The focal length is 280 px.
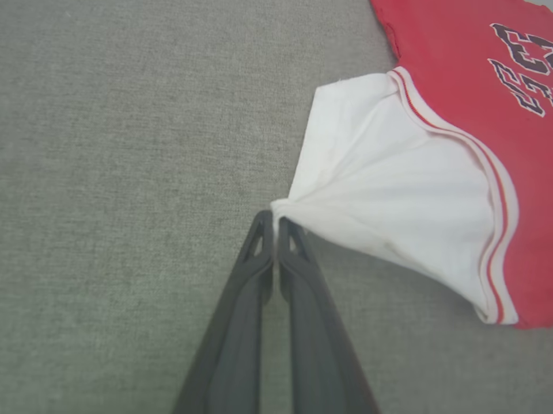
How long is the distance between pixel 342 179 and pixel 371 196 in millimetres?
17

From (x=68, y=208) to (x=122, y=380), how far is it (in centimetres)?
7.9

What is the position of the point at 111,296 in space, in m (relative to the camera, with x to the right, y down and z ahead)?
(-0.070, 0.039, 0.122)

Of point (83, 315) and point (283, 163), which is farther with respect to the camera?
point (283, 163)

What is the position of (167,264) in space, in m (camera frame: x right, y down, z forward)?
(-0.049, 0.026, 0.129)

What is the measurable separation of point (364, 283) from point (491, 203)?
0.083m

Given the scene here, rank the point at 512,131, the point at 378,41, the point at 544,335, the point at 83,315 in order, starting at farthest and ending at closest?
the point at 378,41, the point at 512,131, the point at 544,335, the point at 83,315

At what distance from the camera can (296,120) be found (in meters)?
0.166

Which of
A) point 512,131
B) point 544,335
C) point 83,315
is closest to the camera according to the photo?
point 83,315

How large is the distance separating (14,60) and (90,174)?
10.2 centimetres

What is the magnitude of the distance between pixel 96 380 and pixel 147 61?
171 millimetres

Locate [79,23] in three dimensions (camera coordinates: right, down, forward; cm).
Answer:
(-13.3, -12.4, 18.3)

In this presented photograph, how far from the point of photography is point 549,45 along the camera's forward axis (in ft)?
0.834

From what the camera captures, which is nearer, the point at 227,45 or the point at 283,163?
the point at 283,163

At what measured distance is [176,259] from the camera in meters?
0.130

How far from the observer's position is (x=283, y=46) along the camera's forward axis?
0.640 ft

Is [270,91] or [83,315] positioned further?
[270,91]

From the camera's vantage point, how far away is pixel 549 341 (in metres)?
0.140

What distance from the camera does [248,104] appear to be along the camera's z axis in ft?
0.546

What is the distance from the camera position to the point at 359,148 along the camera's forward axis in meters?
0.158

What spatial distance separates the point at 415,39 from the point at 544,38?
0.573ft

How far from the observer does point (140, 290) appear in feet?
0.409

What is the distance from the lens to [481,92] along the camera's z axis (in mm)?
198
